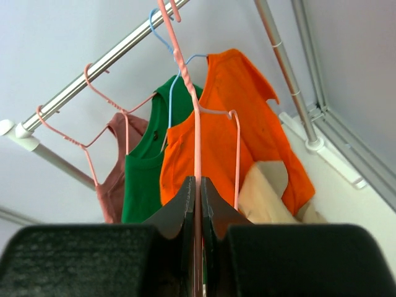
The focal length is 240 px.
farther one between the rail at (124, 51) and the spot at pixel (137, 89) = the spot at pixel (137, 89)
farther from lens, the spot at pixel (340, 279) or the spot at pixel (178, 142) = the spot at pixel (178, 142)
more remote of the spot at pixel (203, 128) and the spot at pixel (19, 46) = the spot at pixel (19, 46)
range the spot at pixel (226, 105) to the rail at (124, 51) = 23.3 cm
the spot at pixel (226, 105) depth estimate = 52.4 cm
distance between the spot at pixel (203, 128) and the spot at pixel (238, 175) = 12.5 cm
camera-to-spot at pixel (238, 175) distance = 49.8 cm
